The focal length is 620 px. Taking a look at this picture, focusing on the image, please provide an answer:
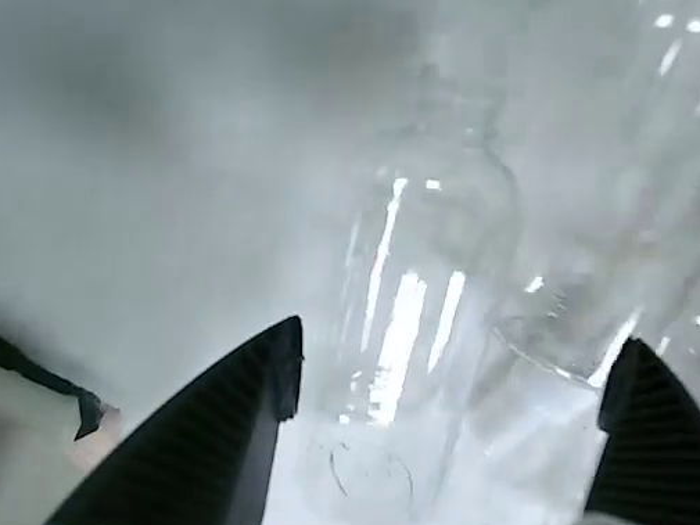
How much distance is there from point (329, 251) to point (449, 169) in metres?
0.041

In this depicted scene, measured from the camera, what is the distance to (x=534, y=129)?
0.168 meters

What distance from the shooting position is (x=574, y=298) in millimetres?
188

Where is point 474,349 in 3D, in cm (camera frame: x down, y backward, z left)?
(2.7, -19.2, -3.9)

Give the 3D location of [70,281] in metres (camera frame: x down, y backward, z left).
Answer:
(0.005, -0.174, 0.077)

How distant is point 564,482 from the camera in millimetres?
209

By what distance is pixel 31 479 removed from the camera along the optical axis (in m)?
0.169

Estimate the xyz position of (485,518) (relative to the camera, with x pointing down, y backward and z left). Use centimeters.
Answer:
(8.7, -21.0, -4.6)

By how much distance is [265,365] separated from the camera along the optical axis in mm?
120

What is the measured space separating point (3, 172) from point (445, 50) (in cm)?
11.6

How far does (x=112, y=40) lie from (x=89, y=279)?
0.063m

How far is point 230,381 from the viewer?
0.114 metres

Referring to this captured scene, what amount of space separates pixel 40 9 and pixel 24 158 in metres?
0.036

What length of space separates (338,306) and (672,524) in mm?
115

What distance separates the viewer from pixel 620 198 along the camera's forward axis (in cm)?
17.7

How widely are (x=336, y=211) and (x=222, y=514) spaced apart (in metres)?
0.102

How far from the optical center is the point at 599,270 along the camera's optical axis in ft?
0.607

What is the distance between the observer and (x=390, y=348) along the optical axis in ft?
0.623
